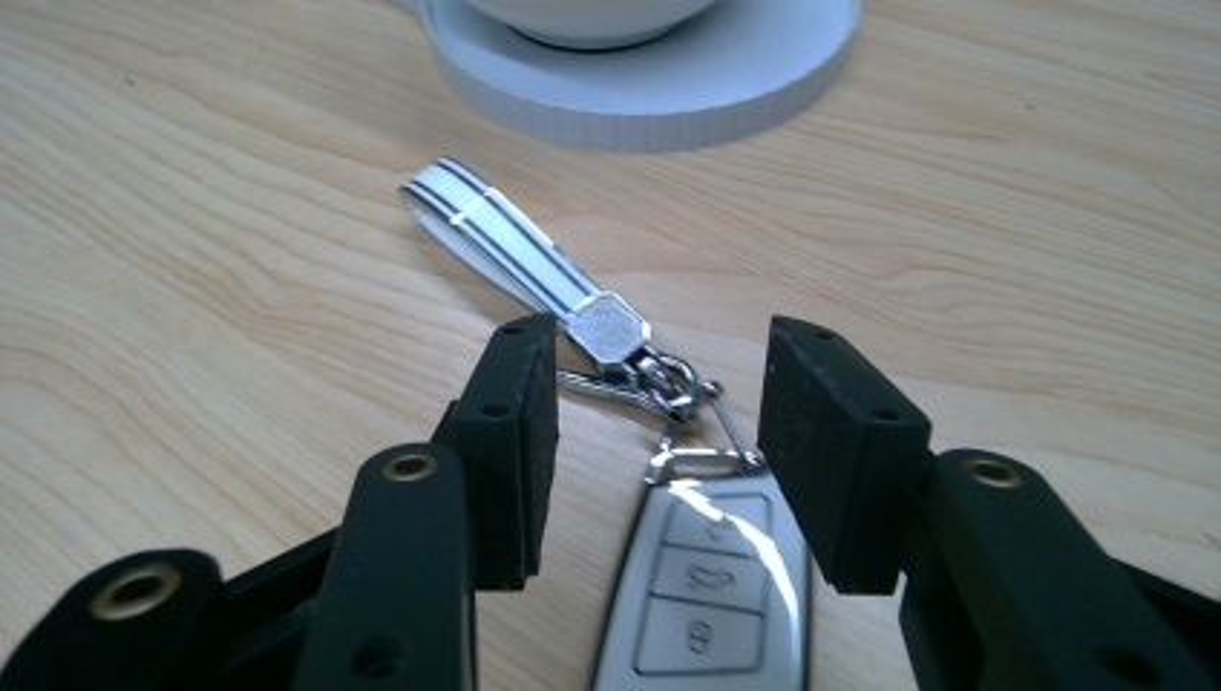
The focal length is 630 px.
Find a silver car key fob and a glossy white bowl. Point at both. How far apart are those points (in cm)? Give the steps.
Silver car key fob: at (709, 611), depth ≈ 11.7 cm
Glossy white bowl: at (586, 30), depth ≈ 19.5 cm
Offset across the image ≈ 15.1 cm
Depth offset = 19.5 - 11.7 = 7.8 cm
Total distance = sqrt(offset across the image^2 + depth offset^2) = sqrt(15.1^2 + 7.8^2) = 17.0 cm
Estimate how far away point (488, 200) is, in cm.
17.1
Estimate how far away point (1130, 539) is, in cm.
13.9
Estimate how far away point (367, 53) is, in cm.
24.6
